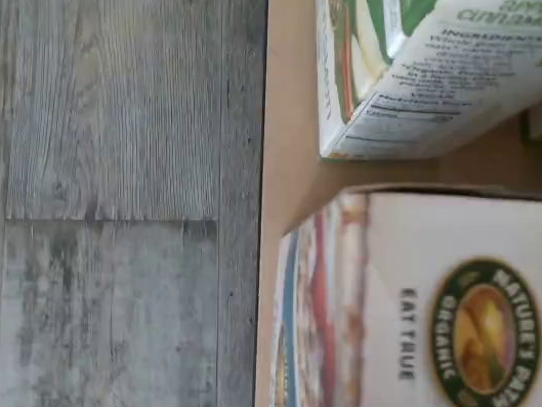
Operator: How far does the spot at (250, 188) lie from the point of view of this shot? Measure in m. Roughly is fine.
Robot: I'd estimate 0.40 m.
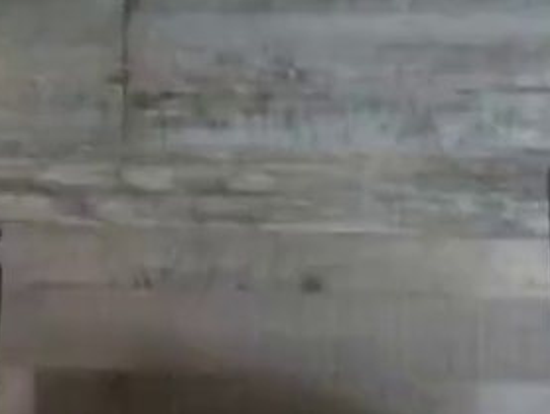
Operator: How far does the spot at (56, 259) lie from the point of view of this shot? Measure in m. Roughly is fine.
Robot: I'd estimate 0.95 m.
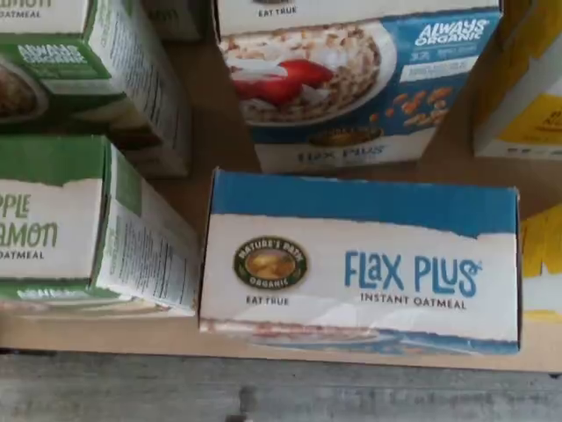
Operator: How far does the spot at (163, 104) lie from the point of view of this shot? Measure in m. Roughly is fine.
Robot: I'd estimate 0.35 m.
